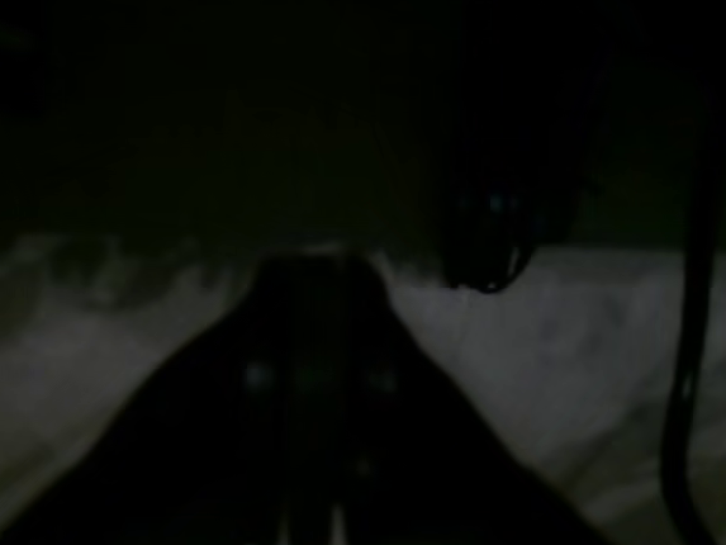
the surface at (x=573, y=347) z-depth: 788 millimetres.
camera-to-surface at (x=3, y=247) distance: 699 millimetres.
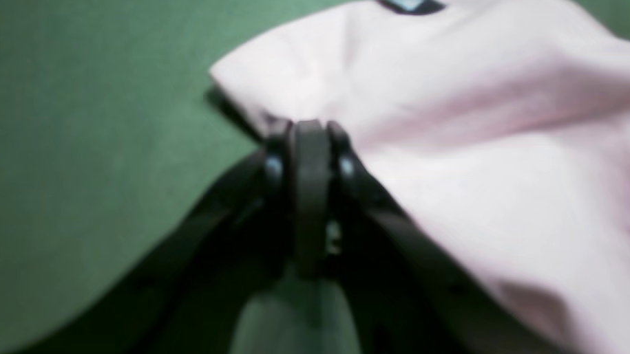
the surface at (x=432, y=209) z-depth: 124 millimetres.
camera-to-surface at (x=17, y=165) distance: 102 millimetres.
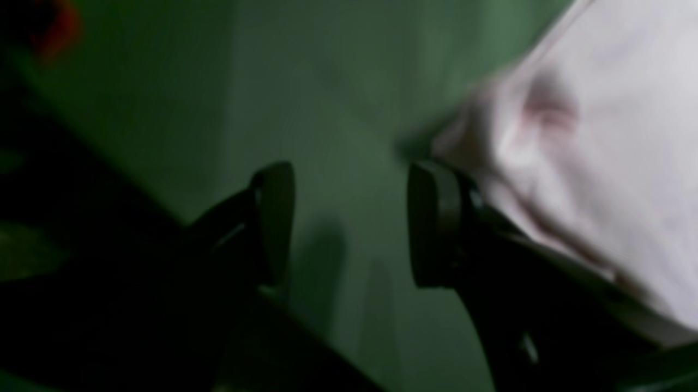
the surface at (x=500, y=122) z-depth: 167 millimetres.
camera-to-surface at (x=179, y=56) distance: 151 millimetres.
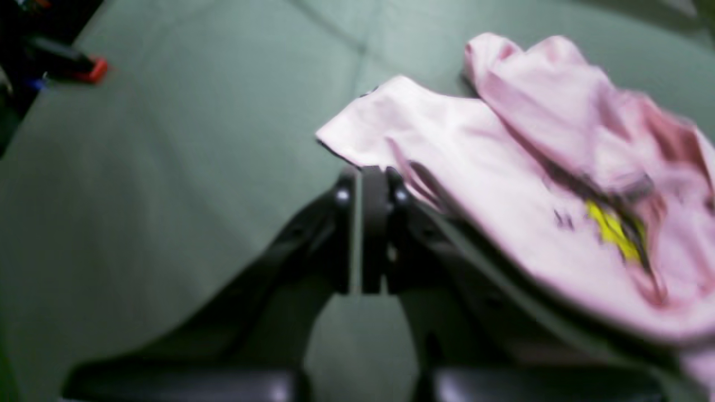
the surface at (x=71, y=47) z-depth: 311 millimetres.
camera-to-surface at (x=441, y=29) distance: 335 millimetres.
